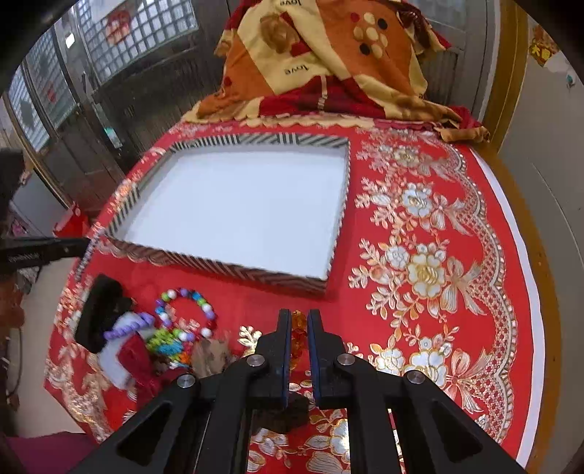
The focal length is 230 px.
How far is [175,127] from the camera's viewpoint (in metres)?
0.468

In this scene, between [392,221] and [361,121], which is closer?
[392,221]

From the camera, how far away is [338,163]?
0.308 meters

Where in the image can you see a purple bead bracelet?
(128, 328)

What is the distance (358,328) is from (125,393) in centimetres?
27.3

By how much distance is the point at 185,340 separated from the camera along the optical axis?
0.196 m

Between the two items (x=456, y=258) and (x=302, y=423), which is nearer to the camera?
(x=302, y=423)

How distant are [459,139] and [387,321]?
0.420 m

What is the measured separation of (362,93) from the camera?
383 millimetres

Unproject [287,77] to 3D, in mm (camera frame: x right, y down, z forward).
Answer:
(-18, -441, 414)

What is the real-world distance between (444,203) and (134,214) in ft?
1.569

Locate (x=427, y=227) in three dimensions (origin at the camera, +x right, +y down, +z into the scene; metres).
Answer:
(0.165, -0.038, 0.242)

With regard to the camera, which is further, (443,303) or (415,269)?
(415,269)

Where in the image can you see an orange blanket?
(329, 54)

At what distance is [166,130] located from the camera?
0.801 meters

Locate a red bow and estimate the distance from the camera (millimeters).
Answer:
(134, 361), 158 millimeters

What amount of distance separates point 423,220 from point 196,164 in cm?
37.6

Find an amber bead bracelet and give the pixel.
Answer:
(298, 326)

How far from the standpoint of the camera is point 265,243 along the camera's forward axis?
24.9 centimetres

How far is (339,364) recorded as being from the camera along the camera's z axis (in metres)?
0.075

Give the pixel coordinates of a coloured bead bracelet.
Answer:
[185, 309]

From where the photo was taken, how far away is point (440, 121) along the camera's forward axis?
1.180 ft
